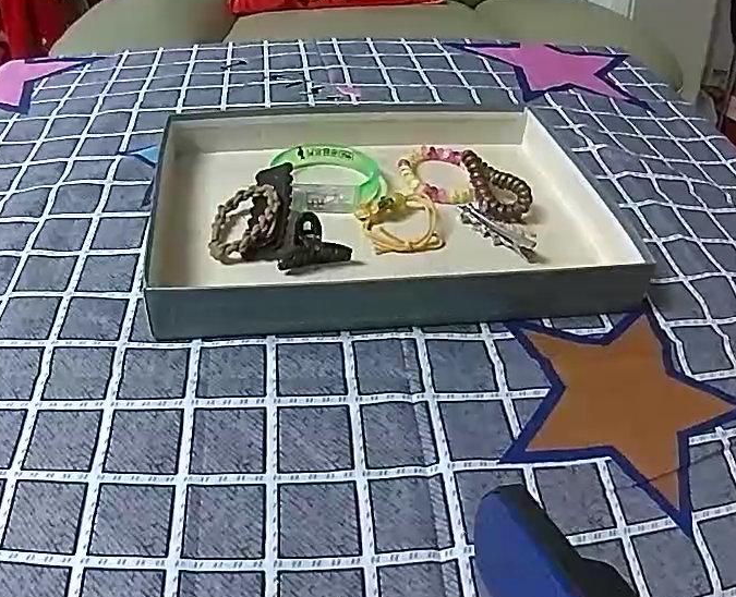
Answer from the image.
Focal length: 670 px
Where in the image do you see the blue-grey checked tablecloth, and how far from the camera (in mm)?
(188, 443), 294mm

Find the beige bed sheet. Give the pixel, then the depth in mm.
I don't see the beige bed sheet anywhere in the frame.

